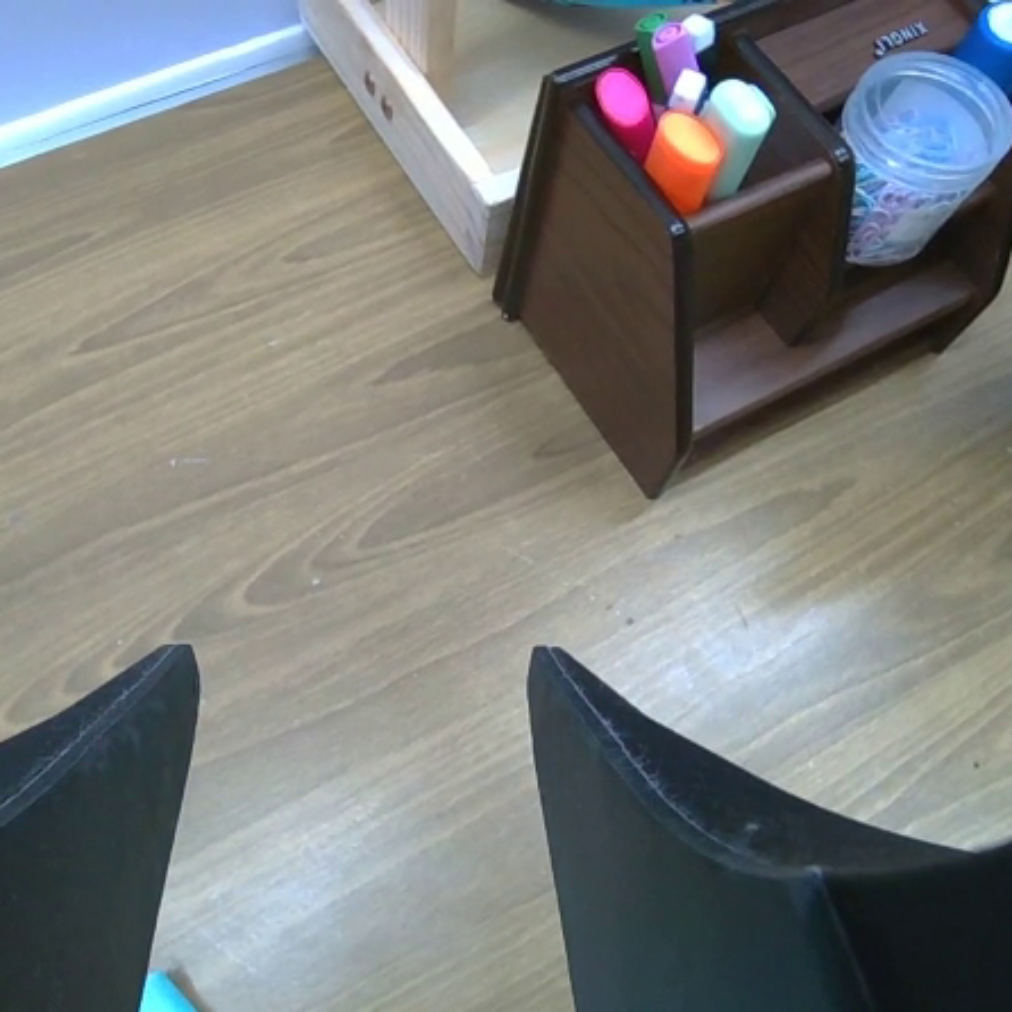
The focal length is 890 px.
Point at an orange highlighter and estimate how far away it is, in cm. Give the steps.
Position in the image: (681, 159)
Edge pixels: (650, 150), (715, 176)
Apparent size = sqrt((715 - 650)^2 + (176 - 150)^2) = 70 px
Real size ≈ 2.5 cm
Depth = focal length * real size / apparent size = 890 * 2.5 / 70 = 31.8 cm
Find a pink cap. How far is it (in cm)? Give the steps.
Position in the image: (622, 96)
Edge pixels: (607, 68), (648, 150)
Apparent size = sqrt((648 - 607)^2 + (150 - 68)^2) = 92 px
Real size ≈ 3.4 cm
Depth = focal length * real size / apparent size = 890 * 3.4 / 92 = 32.9 cm
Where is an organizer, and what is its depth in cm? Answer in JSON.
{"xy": [681, 327], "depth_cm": 33.8}
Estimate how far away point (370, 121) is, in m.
0.52
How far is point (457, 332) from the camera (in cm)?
45.9
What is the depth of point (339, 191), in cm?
49.9
